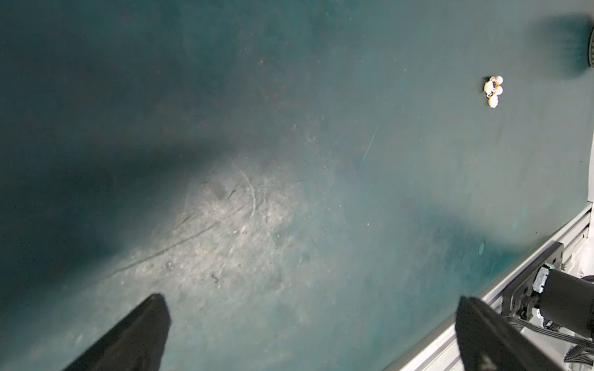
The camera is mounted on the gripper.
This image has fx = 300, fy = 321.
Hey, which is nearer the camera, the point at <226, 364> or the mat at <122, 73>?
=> the mat at <122, 73>
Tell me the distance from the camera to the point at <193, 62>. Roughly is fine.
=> roughly 0.12 m
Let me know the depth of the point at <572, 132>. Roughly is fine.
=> roughly 0.42 m
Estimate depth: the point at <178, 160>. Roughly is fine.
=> roughly 0.12 m
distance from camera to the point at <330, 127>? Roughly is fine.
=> roughly 0.16 m
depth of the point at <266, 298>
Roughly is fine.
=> roughly 0.16 m
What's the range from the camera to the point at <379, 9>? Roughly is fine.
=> roughly 0.16 m
